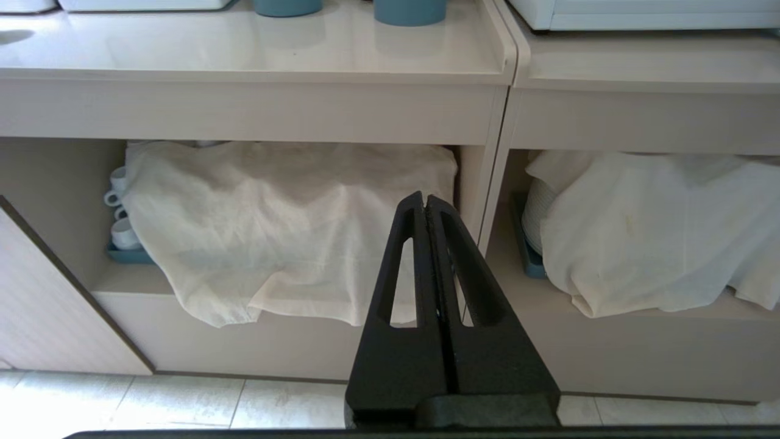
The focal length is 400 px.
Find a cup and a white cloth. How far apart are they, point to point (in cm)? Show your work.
Cup: at (125, 241), depth ≈ 88.7 cm
White cloth: at (261, 217), depth ≈ 80.5 cm
Offset across the image ≈ 33.8 cm
Depth offset = 88.7 − 80.5 = 8.2 cm
Distance = √(offset across the image² + depth offset²) = √(33.8² + 8.2²) = 34.8 cm
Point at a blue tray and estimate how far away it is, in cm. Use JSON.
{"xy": [532, 258], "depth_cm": 88.0}
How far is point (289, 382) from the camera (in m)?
1.107
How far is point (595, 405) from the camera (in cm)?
105.8
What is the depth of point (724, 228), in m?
0.735
